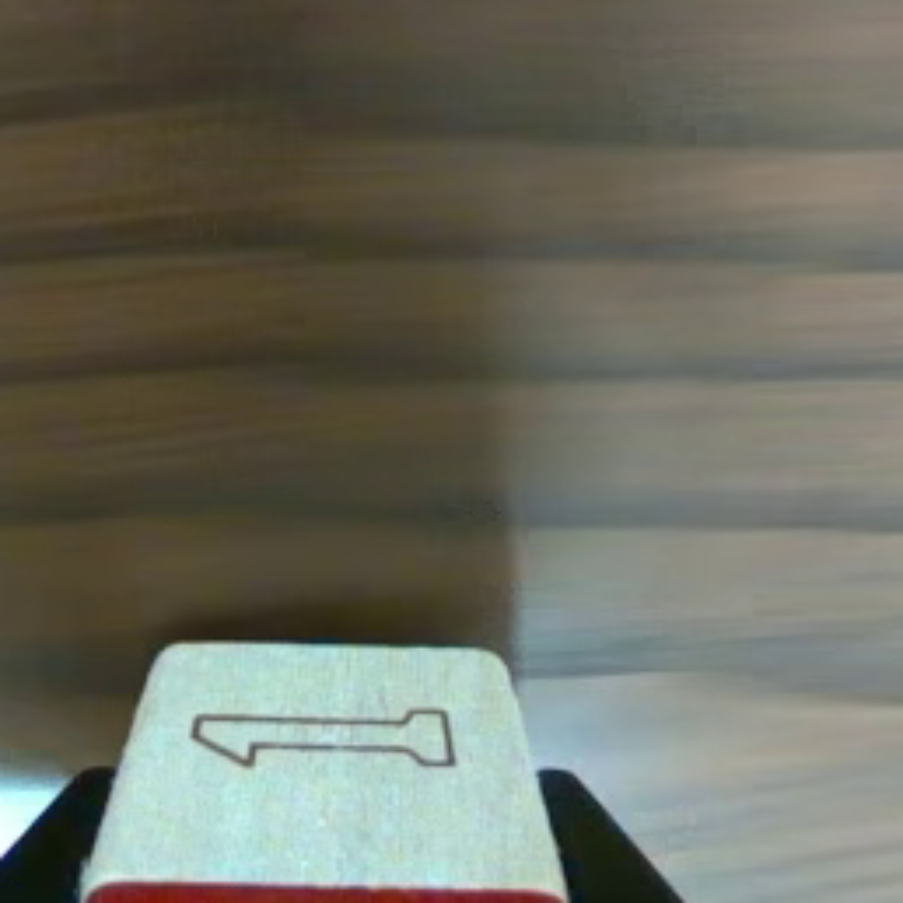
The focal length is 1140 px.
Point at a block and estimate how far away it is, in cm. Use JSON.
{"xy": [323, 897], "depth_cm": 6.6}
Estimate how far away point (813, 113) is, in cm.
8.9
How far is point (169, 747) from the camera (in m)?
0.077
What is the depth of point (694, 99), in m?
0.087
